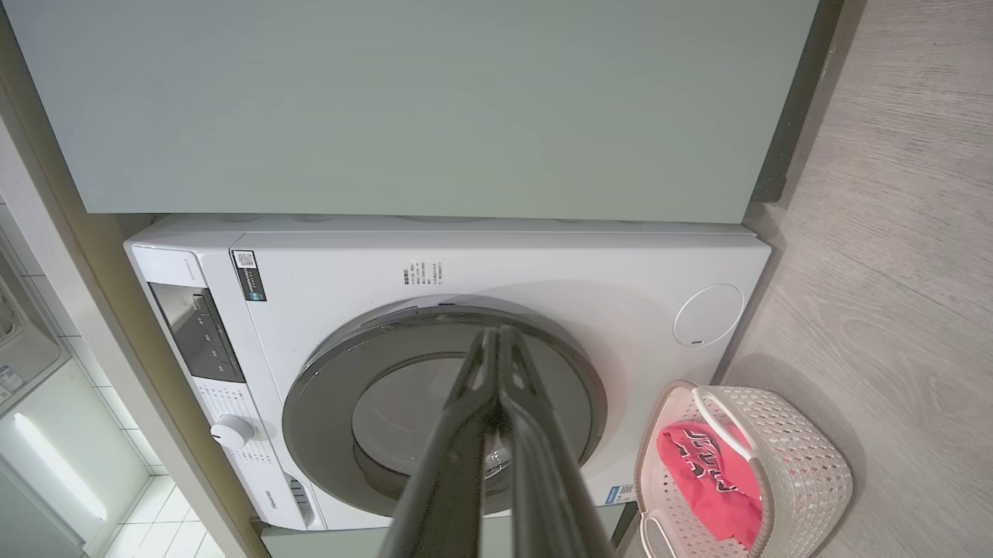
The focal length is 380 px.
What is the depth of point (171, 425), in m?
0.585
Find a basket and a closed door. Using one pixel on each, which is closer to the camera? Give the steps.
Basket: pixel (807, 466), depth: about 43.0 cm
Closed door: pixel (399, 414), depth: about 61.8 cm
Depths: 43.0 < 61.8
Answer: basket
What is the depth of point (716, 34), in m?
0.394
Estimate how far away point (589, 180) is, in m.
0.460
